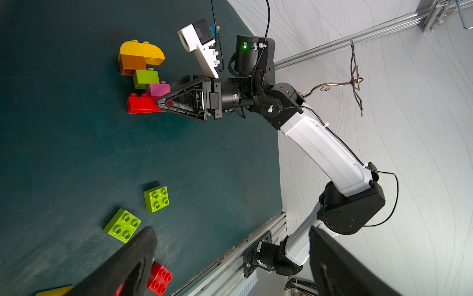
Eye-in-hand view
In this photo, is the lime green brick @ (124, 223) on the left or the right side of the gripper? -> Left
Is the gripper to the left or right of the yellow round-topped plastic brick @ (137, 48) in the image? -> Right
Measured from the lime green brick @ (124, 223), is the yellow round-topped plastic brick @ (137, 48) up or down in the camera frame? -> Up
